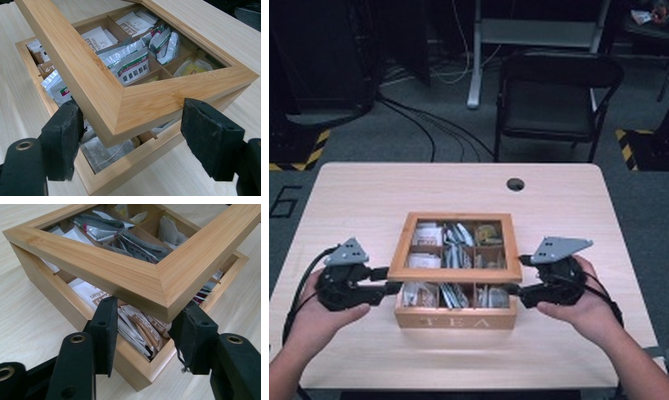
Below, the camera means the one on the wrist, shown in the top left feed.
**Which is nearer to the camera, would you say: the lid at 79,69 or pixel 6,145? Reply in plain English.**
The closer one is the lid at 79,69.

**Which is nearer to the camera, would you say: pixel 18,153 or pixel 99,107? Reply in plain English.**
The closer one is pixel 18,153.

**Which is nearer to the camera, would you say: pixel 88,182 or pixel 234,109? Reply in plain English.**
The closer one is pixel 88,182.

